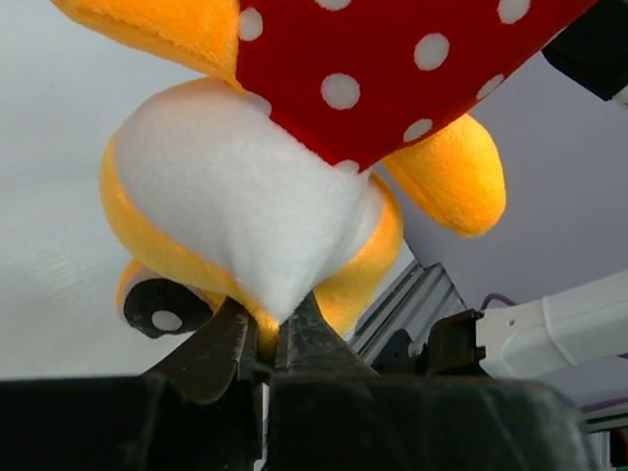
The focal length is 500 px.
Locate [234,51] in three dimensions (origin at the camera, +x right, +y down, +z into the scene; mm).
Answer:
(-16, -37, 100)

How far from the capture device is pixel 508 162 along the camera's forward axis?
720mm

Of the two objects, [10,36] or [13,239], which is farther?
[10,36]

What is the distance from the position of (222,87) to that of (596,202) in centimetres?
69.8

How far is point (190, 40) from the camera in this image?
96mm

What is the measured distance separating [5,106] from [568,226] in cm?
69.0

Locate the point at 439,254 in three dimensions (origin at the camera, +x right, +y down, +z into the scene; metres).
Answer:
(0.203, 0.031, 0.817)

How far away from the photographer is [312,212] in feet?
0.367

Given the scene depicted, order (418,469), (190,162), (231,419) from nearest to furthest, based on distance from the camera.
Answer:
(418,469) → (231,419) → (190,162)

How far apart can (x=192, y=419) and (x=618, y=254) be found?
0.772m

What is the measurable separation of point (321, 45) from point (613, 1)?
0.681ft

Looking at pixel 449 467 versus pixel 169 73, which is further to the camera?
pixel 169 73

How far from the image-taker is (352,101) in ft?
0.341

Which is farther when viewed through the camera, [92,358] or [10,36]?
[10,36]

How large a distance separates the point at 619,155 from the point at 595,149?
1.12 inches

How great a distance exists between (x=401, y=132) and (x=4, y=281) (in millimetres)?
321

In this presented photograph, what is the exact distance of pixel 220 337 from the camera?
0.094 m

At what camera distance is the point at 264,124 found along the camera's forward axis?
0.109 meters

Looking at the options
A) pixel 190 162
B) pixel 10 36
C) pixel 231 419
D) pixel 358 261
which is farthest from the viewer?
pixel 10 36

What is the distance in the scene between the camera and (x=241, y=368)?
3.25 inches

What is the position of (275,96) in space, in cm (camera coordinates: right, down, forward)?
(-0.8, -2.9, 10.5)

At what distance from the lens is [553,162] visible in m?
0.692

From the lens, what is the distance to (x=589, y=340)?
41.9 centimetres
